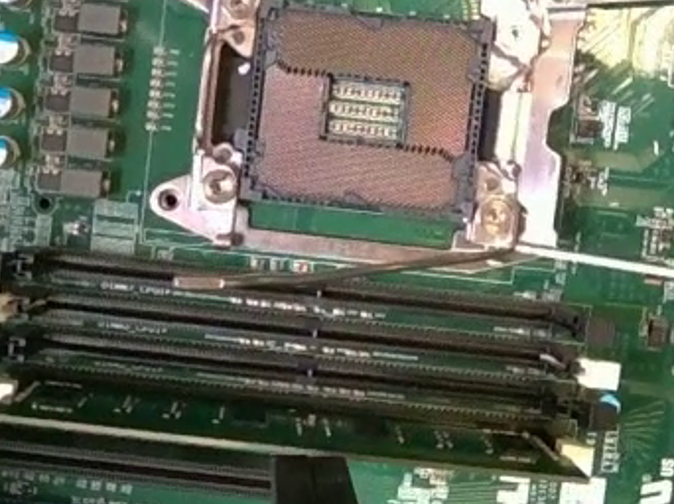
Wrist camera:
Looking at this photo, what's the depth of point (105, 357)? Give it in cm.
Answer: 19.6
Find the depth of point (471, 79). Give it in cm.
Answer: 19.8
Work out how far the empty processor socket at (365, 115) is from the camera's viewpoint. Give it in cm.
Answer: 19.9
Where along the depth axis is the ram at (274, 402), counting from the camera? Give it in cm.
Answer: 20.1
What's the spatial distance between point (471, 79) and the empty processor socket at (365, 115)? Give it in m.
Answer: 0.028
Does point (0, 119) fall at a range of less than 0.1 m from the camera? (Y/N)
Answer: N.
